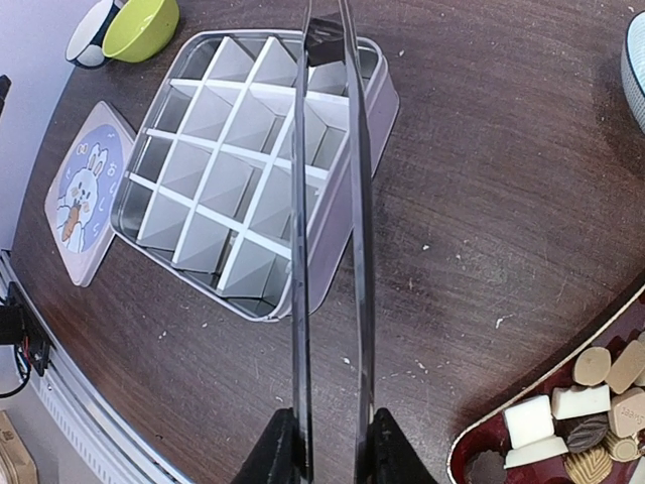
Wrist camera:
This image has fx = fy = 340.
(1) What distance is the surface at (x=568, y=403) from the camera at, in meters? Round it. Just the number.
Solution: 0.15
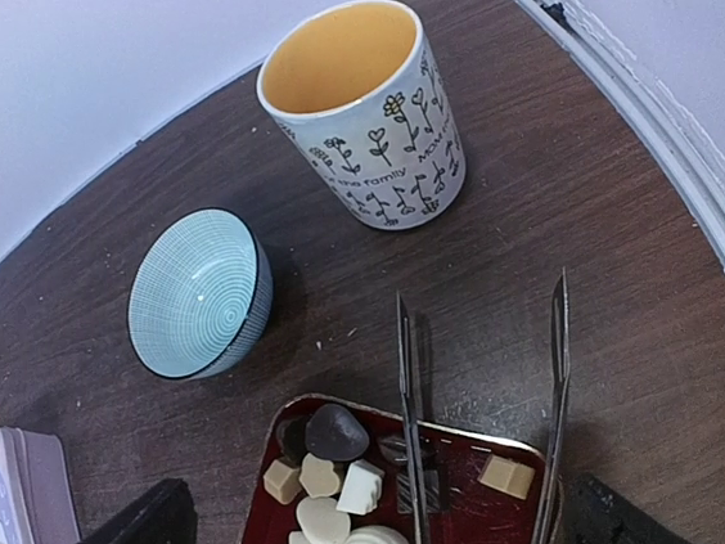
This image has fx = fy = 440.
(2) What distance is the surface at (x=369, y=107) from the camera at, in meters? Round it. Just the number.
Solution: 0.18
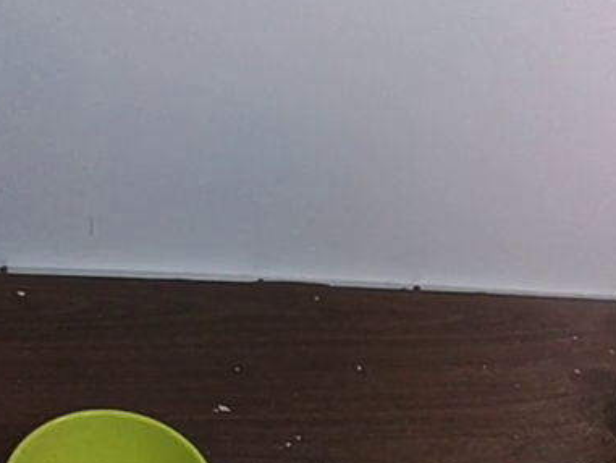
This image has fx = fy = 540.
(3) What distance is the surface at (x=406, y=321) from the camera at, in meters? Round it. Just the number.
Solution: 0.56
